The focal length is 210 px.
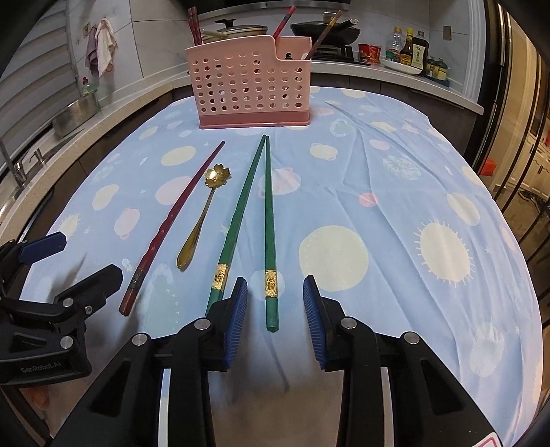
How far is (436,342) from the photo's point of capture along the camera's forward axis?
97mm

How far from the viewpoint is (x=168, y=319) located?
12.2cm

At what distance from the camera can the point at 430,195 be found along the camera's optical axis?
0.186m

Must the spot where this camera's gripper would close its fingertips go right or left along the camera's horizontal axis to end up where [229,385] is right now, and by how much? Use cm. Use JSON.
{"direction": "left", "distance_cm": 2.8}

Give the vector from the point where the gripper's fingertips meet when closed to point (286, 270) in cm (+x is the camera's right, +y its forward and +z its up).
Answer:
(0.6, 1.5, 1.0)

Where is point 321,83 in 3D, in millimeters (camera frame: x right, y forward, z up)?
(159, 608, 522)

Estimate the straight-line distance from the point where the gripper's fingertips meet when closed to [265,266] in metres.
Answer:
0.023

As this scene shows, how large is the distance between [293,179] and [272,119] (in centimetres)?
14.9

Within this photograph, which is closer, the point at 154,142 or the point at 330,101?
the point at 154,142

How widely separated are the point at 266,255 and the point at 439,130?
96.1cm

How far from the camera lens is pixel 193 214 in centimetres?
18.3

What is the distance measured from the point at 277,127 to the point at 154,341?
1.017ft

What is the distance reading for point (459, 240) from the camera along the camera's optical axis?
0.485 ft

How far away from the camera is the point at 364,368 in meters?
0.050

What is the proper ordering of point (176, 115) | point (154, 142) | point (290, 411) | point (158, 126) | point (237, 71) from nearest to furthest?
point (290, 411) < point (237, 71) < point (154, 142) < point (158, 126) < point (176, 115)

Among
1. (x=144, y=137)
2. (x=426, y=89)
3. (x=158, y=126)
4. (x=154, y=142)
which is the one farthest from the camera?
(x=426, y=89)

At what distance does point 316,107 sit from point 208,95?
0.201m

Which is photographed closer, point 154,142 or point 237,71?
point 237,71

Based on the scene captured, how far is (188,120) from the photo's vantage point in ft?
1.153

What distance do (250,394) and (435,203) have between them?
236 millimetres

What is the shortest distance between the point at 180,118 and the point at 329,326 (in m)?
0.459

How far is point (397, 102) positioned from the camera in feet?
1.321

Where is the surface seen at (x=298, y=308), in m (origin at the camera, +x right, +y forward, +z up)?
(0.014, 0.126, -0.048)

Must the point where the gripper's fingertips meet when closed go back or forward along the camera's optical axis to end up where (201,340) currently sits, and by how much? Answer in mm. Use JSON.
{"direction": "back", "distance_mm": 64}

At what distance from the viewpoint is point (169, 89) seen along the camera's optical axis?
615 mm

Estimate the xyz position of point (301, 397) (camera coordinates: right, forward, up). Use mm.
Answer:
(14, 90, -91)

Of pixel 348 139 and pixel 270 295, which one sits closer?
pixel 270 295
